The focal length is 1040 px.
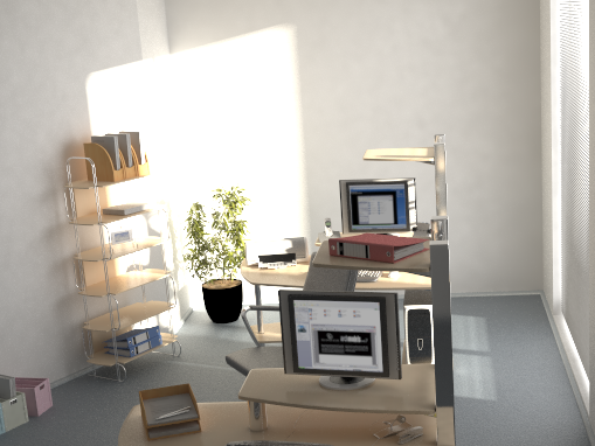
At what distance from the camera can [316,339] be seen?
14.3 ft

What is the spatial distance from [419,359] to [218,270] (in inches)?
109

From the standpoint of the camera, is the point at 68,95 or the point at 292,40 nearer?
the point at 68,95

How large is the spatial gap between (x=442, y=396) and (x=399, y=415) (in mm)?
302

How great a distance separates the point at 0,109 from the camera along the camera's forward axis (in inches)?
269

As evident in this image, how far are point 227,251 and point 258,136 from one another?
105cm

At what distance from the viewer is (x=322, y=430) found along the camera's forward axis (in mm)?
4346

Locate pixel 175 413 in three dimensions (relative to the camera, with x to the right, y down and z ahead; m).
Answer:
(-0.52, 0.82, 4.45)

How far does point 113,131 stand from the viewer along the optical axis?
301 inches

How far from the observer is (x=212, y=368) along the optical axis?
7415 millimetres

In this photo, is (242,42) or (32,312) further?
(242,42)

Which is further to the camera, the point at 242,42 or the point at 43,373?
the point at 242,42

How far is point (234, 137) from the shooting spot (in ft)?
28.6

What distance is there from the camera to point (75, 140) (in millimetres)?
7360

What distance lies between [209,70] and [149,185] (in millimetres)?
1217

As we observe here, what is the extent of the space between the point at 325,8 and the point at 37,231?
293 cm

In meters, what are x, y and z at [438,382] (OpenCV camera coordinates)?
(0.56, 0.63, 4.03)

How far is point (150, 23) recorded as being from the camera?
8104 mm

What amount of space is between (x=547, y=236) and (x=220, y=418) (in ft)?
14.1

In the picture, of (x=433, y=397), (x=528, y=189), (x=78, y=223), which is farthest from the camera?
(x=528, y=189)

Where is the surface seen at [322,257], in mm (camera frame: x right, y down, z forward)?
(101, 141, 4223)

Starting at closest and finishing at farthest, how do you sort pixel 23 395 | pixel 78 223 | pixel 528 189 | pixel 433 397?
pixel 433 397 < pixel 23 395 < pixel 78 223 < pixel 528 189

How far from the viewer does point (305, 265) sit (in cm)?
716
